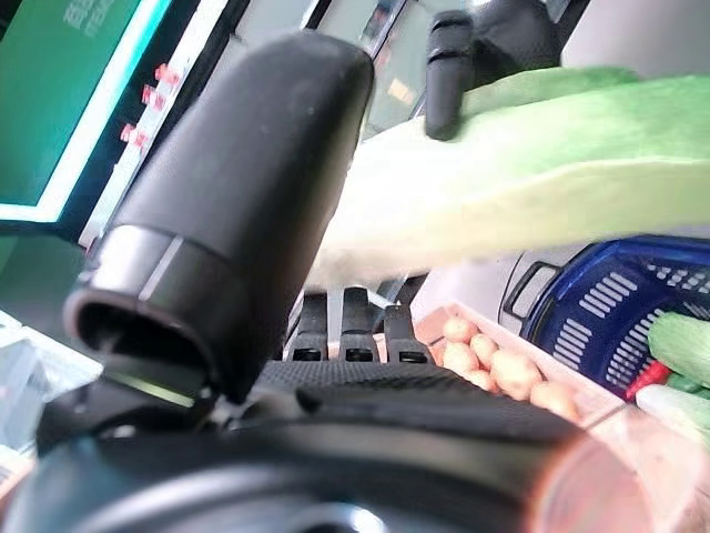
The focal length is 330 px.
From the viewpoint of this photo, the spot at (466,48) is 16.6 cm away.
